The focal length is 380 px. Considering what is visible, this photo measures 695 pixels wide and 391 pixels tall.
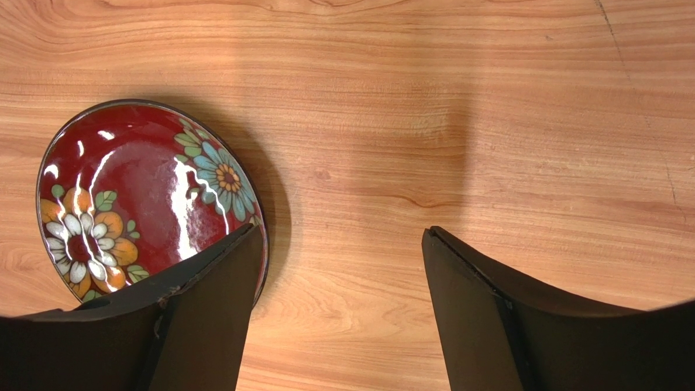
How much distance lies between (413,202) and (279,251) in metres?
0.089

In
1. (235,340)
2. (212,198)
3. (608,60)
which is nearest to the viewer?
(235,340)

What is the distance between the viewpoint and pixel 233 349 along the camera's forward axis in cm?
11.7

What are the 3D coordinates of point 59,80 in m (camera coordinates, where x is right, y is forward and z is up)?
(-0.184, 0.234, 0.073)

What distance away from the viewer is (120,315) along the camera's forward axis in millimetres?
64

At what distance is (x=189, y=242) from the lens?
0.237 meters

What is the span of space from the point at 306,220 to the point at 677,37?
8.02 inches

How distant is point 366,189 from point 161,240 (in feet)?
0.446

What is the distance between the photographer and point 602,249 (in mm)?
201

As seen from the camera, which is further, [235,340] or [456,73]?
[456,73]

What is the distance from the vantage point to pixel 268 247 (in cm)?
22.2

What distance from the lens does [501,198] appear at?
0.204 meters

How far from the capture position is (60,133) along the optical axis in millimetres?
216

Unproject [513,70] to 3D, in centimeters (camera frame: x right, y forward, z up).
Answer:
(8.3, 18.8, 6.2)

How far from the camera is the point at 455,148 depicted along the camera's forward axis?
20.2 cm

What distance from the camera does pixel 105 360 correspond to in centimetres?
5.6

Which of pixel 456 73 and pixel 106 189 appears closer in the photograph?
pixel 456 73

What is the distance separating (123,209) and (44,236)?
57mm

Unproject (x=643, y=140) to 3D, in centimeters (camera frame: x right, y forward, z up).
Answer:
(14.5, 18.5, 2.7)

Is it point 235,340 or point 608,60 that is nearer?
point 235,340

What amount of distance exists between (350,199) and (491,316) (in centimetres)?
14.3

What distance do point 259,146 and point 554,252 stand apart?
176 millimetres

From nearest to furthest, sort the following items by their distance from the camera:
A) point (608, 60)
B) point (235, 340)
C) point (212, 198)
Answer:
point (235, 340) → point (608, 60) → point (212, 198)
